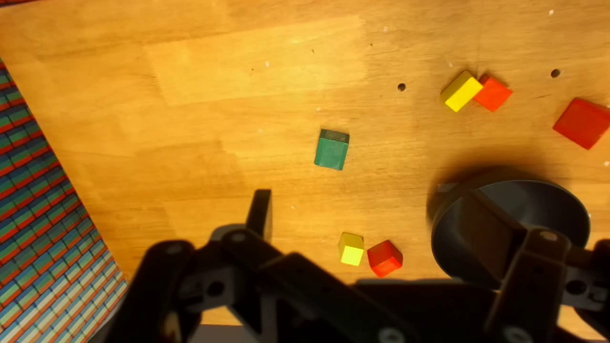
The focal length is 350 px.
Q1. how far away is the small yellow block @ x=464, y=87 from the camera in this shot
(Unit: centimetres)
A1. 37.0 centimetres

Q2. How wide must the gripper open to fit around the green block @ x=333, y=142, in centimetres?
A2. 3.6 centimetres

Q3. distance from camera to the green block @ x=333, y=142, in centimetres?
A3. 42.6 centimetres

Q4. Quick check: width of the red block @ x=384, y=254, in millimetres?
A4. 47 millimetres

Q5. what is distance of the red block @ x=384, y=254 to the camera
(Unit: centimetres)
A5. 51.2 centimetres

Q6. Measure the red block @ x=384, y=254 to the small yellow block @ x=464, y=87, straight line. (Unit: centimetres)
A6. 25.9 centimetres

